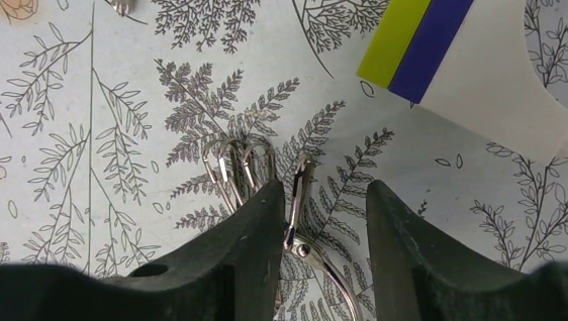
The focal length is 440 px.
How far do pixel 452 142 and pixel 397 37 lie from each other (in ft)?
0.166

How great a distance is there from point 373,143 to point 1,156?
0.155m

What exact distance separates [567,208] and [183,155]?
0.457ft

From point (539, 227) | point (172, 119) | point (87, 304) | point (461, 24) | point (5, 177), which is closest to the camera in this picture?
point (87, 304)

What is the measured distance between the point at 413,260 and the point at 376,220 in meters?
0.042

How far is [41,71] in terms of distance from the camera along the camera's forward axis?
0.179m

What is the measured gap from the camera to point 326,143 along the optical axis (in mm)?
156

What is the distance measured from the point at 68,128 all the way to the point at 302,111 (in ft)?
0.316

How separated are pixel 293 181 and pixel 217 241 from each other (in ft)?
0.235

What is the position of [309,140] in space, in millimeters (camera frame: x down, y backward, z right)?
(-7, -158, 10)

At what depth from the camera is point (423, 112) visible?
0.145 metres

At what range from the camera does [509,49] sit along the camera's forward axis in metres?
0.105

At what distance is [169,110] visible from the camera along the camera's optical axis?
169mm

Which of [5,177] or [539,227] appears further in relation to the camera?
[5,177]

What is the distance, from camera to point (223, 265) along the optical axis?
0.079m

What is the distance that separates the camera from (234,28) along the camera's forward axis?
0.155 metres

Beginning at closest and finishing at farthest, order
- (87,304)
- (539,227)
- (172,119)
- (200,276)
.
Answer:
(87,304) → (200,276) → (539,227) → (172,119)

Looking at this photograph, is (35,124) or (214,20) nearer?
(214,20)

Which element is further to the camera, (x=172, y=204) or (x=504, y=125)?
(x=172, y=204)

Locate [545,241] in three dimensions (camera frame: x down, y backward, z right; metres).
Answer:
(0.028, -0.145, 0.091)

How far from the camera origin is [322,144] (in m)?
0.157

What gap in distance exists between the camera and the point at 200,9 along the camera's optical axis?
0.156m

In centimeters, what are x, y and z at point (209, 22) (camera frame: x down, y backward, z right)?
(-4.9, -15.7, -2.6)
